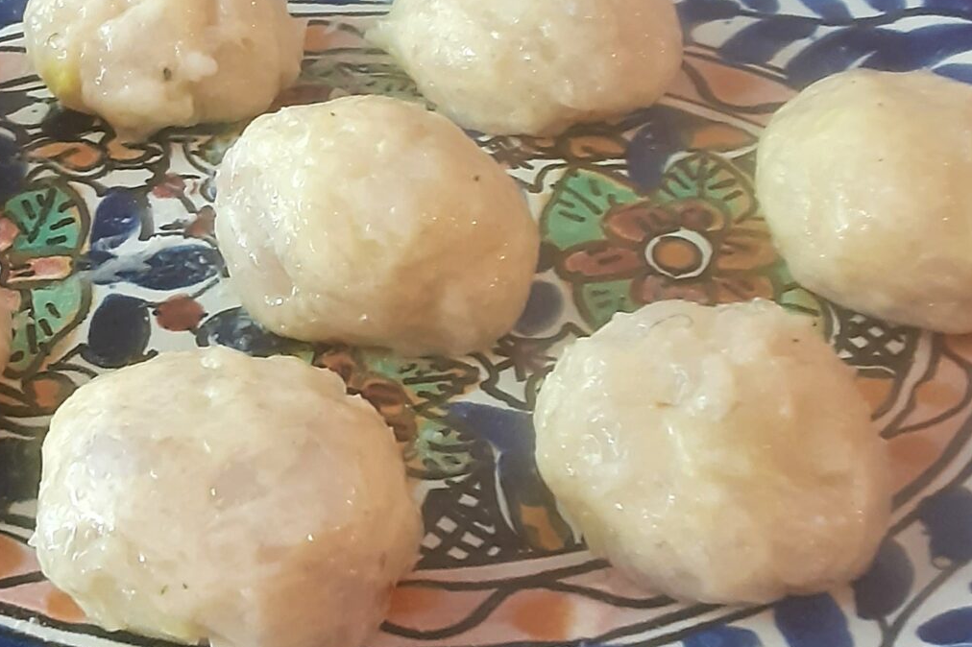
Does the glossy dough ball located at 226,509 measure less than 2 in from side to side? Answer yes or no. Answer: No
